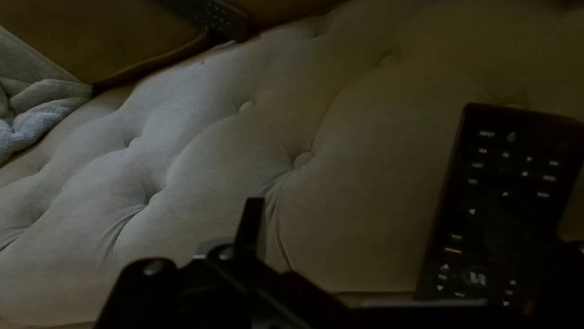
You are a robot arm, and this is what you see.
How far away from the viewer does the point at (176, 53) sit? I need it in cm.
The point at (176, 53) appears at a camera distance of 59.3 centimetres.

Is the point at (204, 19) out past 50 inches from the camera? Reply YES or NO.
NO

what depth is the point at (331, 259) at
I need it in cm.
The camera sees the point at (331, 259) at a depth of 27.8 centimetres.

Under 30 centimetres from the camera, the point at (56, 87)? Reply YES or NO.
NO

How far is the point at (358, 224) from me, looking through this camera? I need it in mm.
Relative to the camera, the point at (358, 224) sits at a depth of 271 millimetres.

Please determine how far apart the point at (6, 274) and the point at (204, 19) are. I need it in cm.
The vector from the point at (6, 274) to the point at (204, 19) has a length of 36.3 centimetres.

